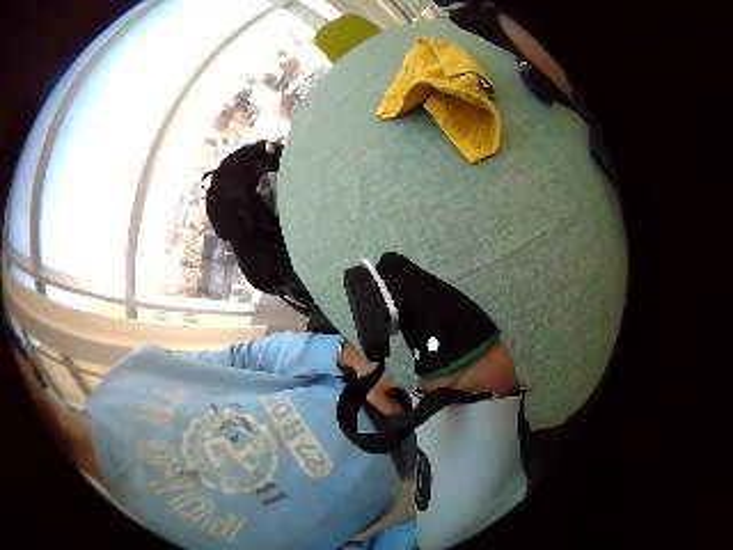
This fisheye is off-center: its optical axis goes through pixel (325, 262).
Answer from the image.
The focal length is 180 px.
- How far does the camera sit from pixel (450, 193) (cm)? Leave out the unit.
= 15.2
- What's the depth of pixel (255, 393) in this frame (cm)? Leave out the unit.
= 23.6
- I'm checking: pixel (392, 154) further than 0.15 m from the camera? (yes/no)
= yes
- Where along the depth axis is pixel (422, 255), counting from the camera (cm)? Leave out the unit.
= 16.2
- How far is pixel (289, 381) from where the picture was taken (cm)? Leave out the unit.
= 26.7
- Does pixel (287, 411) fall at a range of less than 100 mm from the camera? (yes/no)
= no
